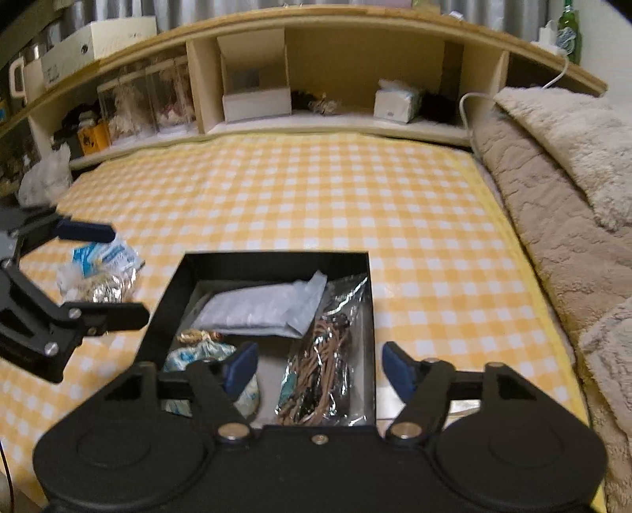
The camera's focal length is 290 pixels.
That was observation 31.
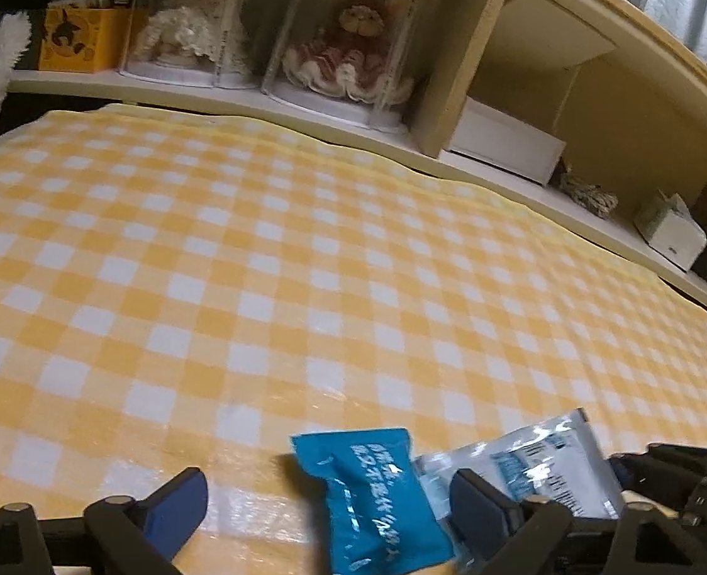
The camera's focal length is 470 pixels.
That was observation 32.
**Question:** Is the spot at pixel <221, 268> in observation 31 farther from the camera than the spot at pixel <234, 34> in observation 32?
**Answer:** no

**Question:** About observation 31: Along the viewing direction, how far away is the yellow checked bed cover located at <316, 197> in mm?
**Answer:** 455 mm

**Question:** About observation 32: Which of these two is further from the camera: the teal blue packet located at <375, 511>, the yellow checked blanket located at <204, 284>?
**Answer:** the yellow checked blanket

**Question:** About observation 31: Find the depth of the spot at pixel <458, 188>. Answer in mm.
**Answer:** 479 mm

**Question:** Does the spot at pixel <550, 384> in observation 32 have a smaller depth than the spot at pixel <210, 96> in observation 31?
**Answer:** yes

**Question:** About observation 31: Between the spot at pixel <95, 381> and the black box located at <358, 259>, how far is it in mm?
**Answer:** 331 mm

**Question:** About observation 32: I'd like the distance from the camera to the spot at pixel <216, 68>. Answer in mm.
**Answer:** 519 mm

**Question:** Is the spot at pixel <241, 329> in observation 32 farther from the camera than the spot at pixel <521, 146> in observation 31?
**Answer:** no

